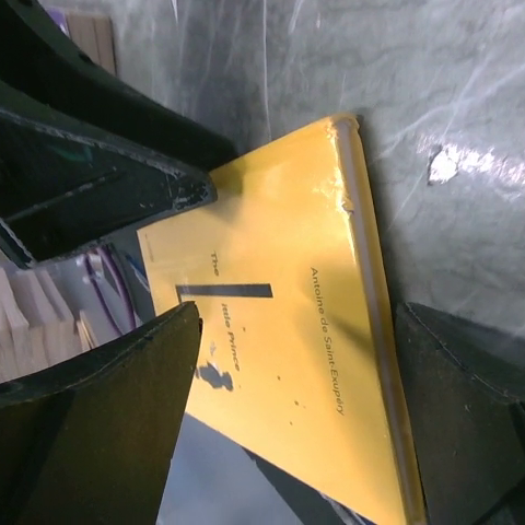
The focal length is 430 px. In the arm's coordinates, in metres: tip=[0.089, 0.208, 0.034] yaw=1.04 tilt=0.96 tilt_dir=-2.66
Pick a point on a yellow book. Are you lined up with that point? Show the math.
Yellow book: pixel (277, 263)
Going straight down, the gripper lands at: (324, 301)
Gap right in the picture: about -0.029 m
Gap up in the picture: about 0.005 m
Picture right, in the arm's axes = (cos(yaw), sin(yaw)) = (cos(1.04), sin(1.04)) = (0.506, 0.862)
Picture up, in the arm's axes = (-sin(yaw), cos(yaw)) = (-0.862, 0.506)
Move = gap right * picture right + gap up * picture up = -0.029 * (0.506, 0.862) + 0.005 * (-0.862, 0.506) = (-0.019, -0.022) m
Target = tip + move = (0.089, 0.208) + (-0.019, -0.022) = (0.070, 0.186) m
Length of the move = sqrt((-0.019)^2 + (-0.022)^2) = 0.029 m
Lined up (within 0.02 m)? 0.029 >= 0.02, so no
